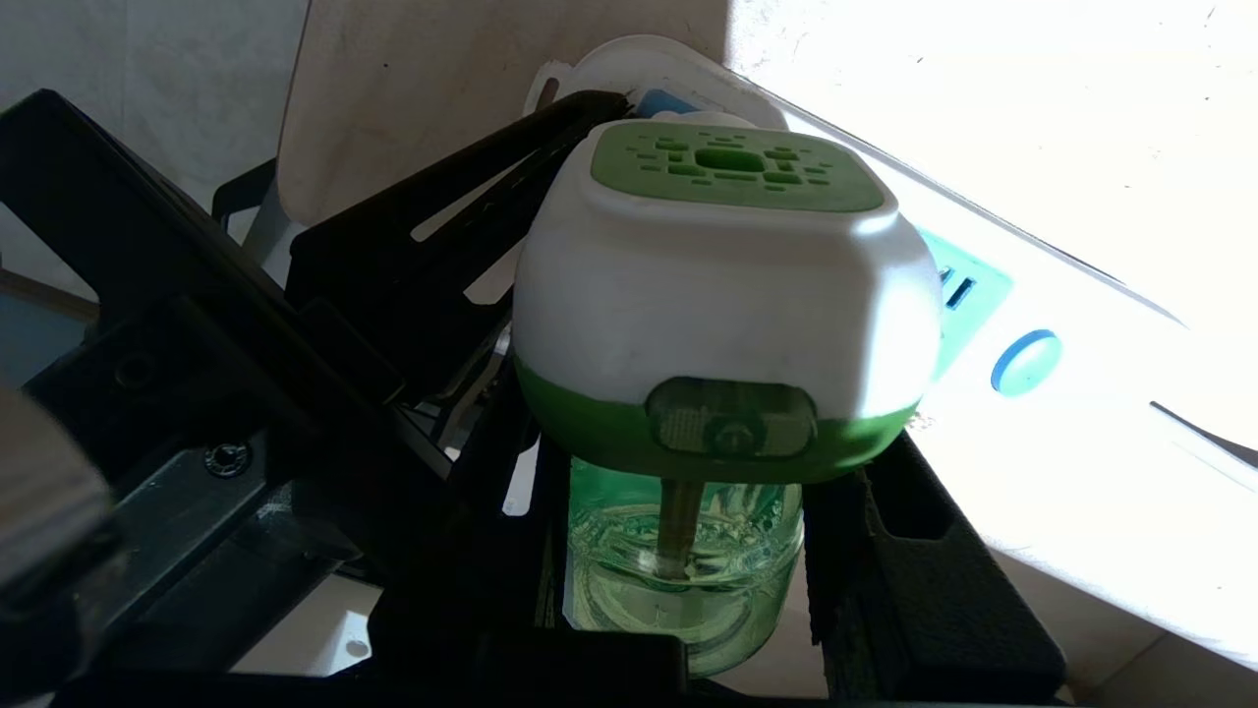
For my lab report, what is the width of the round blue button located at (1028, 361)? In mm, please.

21 millimetres

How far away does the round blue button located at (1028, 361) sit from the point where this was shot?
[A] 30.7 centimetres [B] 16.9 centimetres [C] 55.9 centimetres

[B] 16.9 centimetres

